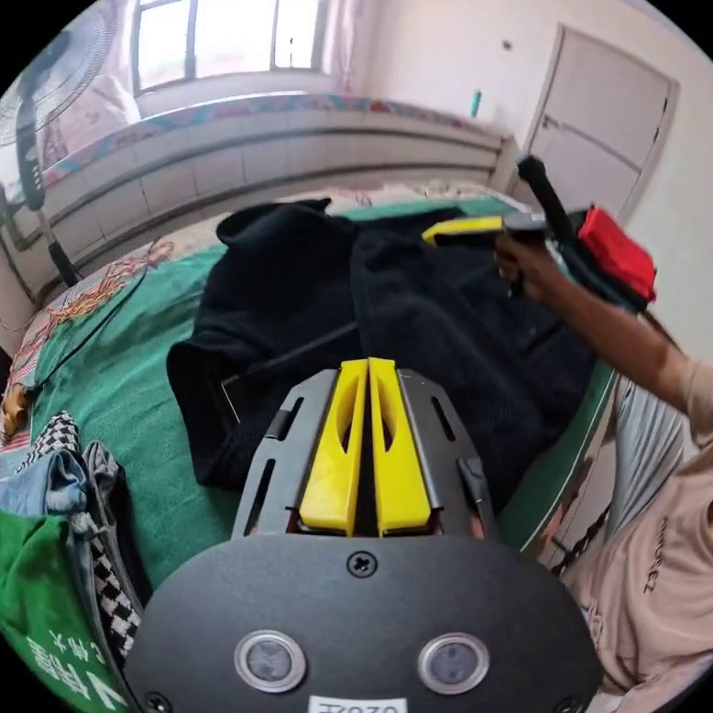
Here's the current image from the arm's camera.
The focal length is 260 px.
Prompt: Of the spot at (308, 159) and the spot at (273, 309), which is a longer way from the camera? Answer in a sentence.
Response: The spot at (308, 159) is further away.

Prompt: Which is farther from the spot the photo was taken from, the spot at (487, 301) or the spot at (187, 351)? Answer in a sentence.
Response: The farther one is the spot at (487, 301).

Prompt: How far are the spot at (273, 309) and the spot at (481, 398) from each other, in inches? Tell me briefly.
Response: Just about 13.0 inches.

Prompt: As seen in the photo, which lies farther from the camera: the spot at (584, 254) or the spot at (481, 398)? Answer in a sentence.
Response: The spot at (584, 254), it's more distant.

